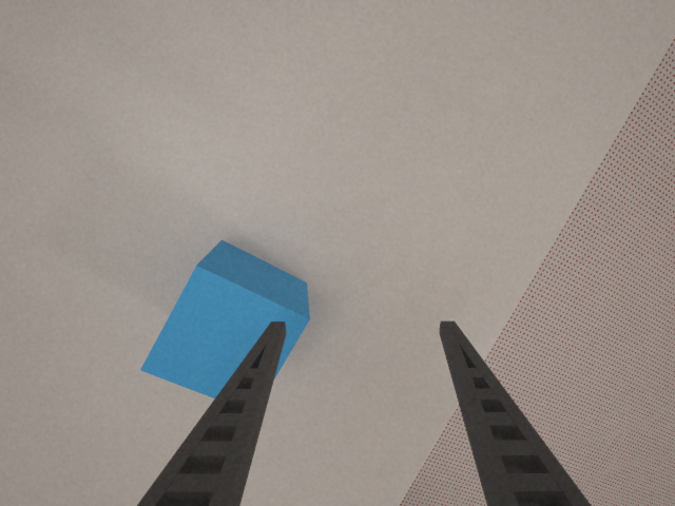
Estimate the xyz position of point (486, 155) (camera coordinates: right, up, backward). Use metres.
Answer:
(0.074, 0.048, -0.175)

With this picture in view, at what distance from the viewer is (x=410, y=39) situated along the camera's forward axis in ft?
0.523

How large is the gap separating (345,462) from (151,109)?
0.204 m

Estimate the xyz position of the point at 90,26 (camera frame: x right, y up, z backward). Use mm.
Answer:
(-95, 87, -148)

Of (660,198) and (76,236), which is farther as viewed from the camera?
(660,198)

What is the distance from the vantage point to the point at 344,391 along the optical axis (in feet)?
0.648

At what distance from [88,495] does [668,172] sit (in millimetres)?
1322

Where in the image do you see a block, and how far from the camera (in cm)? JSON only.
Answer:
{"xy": [226, 318], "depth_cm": 13.4}

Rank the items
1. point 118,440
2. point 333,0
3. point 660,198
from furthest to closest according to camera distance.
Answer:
point 660,198 → point 118,440 → point 333,0

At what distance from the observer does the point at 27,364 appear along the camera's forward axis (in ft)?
0.578

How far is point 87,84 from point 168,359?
11.4 centimetres

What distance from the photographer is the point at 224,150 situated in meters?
0.163

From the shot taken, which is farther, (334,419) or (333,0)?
(334,419)

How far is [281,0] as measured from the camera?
0.497 feet

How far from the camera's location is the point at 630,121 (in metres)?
0.894

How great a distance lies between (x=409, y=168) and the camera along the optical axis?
173 millimetres

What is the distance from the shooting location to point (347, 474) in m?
0.211

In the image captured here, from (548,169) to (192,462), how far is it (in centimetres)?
19.3
